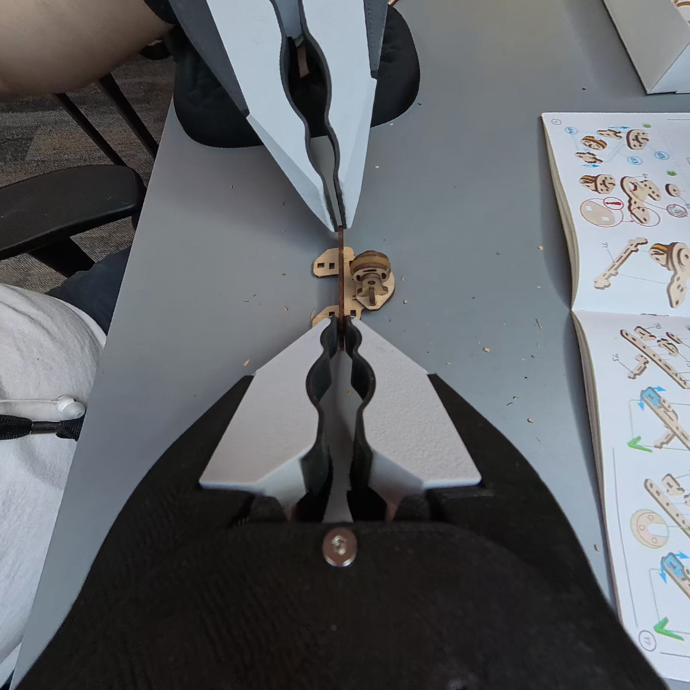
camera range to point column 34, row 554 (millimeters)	196
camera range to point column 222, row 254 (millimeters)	186
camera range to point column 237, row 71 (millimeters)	125
